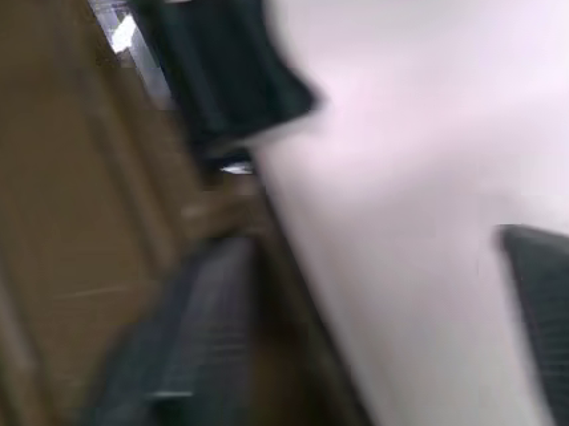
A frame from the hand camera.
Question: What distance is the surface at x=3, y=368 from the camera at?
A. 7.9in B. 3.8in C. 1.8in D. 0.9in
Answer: B

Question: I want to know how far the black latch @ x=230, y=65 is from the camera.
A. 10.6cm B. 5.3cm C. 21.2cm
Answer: A

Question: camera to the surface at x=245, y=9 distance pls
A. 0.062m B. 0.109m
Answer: B

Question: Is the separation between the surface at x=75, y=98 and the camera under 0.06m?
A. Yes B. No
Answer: B

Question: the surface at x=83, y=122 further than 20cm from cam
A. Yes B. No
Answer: B

